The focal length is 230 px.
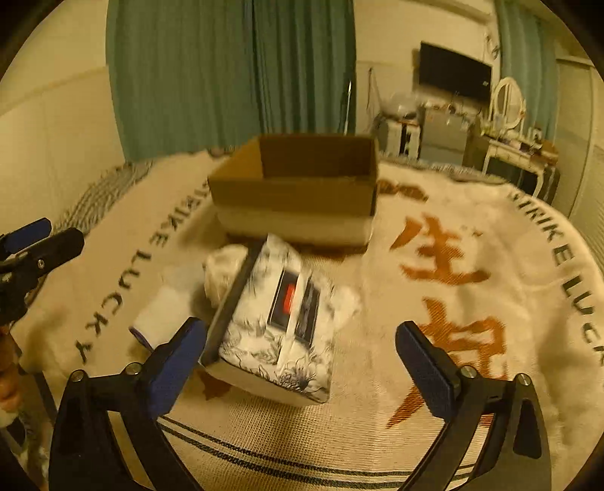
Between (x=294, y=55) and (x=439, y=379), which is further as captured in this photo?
(x=294, y=55)

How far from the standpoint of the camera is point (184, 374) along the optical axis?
78mm

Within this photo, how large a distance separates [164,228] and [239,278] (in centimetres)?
32.1

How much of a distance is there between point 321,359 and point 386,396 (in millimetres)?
77

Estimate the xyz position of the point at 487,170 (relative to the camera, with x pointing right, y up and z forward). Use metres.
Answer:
(1.594, 0.711, 1.426)

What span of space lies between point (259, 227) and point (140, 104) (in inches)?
41.16

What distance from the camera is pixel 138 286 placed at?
0.285 m

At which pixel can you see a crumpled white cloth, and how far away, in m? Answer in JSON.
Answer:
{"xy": [223, 267], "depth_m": 0.200}

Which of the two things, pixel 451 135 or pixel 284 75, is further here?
pixel 284 75

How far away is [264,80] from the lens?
169.4cm

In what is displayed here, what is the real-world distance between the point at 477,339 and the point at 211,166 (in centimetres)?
67.2

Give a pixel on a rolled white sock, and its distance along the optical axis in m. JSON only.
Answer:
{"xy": [166, 306], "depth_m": 0.198}

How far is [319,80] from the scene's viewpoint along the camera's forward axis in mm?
1677

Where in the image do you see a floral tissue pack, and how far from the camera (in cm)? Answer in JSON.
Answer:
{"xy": [279, 321], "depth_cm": 13.8}

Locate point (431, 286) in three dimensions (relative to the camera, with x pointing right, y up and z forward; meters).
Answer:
(0.167, -0.043, 0.264)

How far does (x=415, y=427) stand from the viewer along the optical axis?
0.135 meters

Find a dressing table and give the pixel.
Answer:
[516,151]

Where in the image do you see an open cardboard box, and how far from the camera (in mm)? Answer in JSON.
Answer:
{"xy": [297, 193], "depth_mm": 257}

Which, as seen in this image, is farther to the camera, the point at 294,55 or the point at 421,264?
the point at 294,55

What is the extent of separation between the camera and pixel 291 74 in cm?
168.1

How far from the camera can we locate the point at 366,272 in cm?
28.7

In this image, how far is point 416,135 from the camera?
4.624 feet
